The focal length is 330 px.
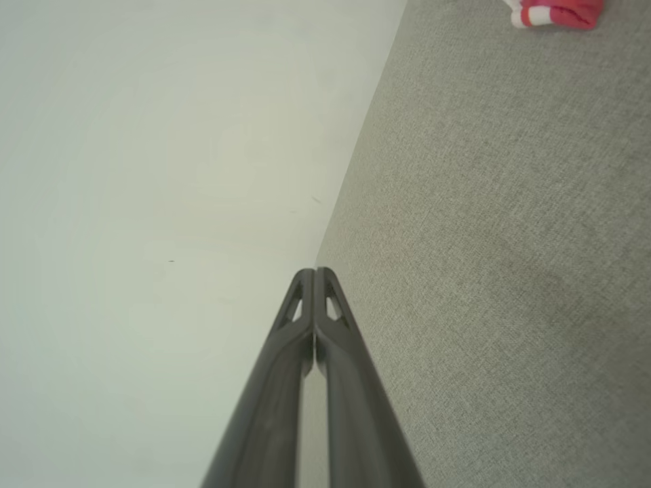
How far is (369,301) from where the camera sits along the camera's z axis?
315mm

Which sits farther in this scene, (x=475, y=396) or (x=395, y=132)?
(x=395, y=132)

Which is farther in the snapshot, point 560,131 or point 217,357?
point 217,357

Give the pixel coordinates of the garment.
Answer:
(554, 14)

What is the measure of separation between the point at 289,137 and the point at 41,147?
1.241 ft

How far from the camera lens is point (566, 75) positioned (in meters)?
0.159

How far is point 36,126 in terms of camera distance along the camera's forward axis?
19.28 inches

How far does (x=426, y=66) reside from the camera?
12.30 inches

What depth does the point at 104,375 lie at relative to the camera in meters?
0.651

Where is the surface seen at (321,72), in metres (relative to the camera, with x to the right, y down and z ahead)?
(-0.006, -0.262, 0.523)

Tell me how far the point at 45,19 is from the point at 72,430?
0.772m

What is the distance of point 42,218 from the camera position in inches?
21.13

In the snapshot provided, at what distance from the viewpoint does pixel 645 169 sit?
121 millimetres

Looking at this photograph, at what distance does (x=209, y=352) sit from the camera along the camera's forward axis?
2.413 ft

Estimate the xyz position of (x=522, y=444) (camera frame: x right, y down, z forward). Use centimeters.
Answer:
(9.3, 9.4, 14.5)

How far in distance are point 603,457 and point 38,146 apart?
0.704 m

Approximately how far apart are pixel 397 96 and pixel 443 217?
199 mm

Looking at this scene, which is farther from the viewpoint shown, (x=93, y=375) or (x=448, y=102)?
(x=93, y=375)
